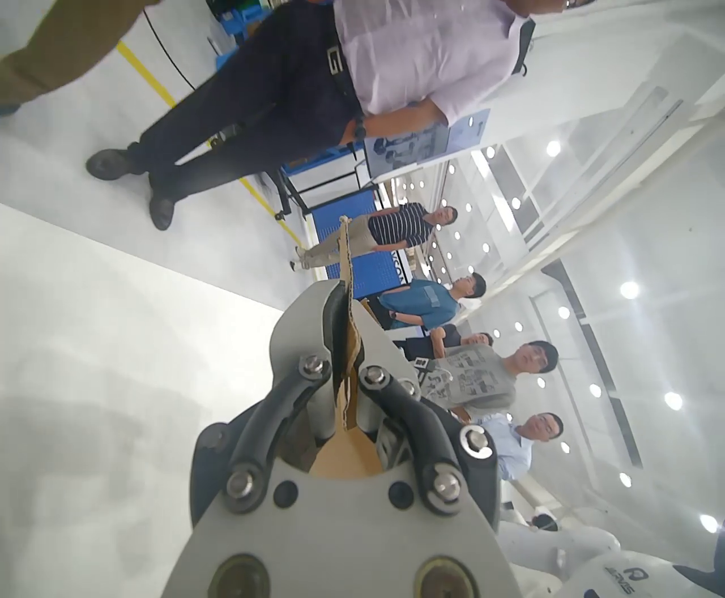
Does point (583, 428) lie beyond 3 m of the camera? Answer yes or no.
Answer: Yes.
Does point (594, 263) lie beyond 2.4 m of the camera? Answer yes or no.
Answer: Yes.
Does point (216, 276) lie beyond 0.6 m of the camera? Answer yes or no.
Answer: Yes.
